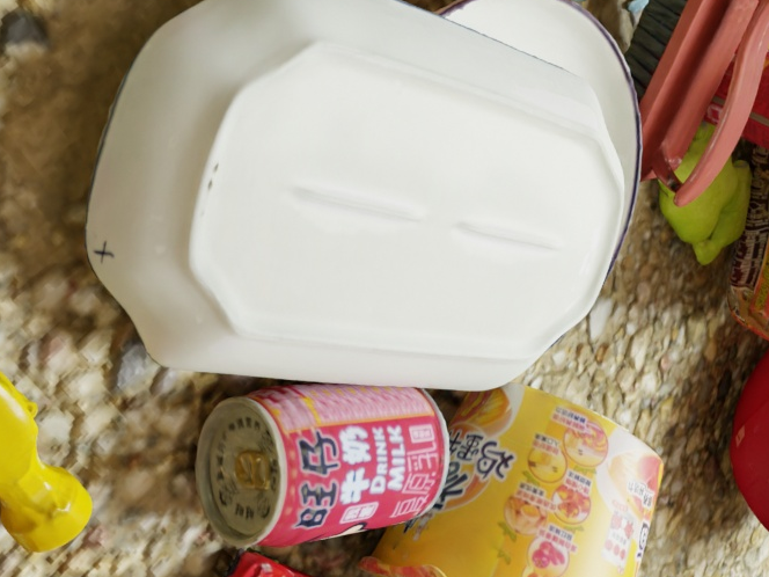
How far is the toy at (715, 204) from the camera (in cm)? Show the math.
Endpoints: (704, 122), (705, 265)
Physical size ≈ 9.1 cm
Apparent size = √((705 - 704)² + (265 - 122)²) = 143 px
Focal length ≈ 1060 px
Depth = focal length × physical size / apparent size = 1060 × 9.1 / 143 = 67.5 cm
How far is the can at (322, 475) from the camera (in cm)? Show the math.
Endpoints: (195, 478), (449, 441)
Physical size ≈ 11.2 cm
Apparent size = √((449 - 195)² + (478 - 441)²) = 257 px
Depth = focal length × physical size / apparent size = 1060 × 11.2 / 257 = 46.2 cm
